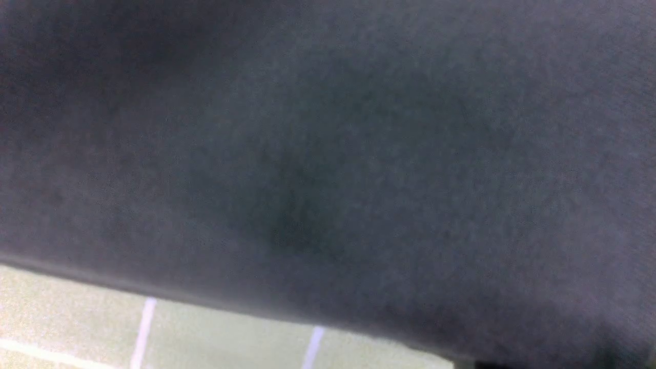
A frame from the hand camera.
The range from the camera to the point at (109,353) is 5.3 in.
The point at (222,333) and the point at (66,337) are 1.8 in apart.
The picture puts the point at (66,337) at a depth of 5.3 in.
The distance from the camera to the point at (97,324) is 5.2 in.
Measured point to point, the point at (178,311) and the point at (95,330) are 1.0 in apart.
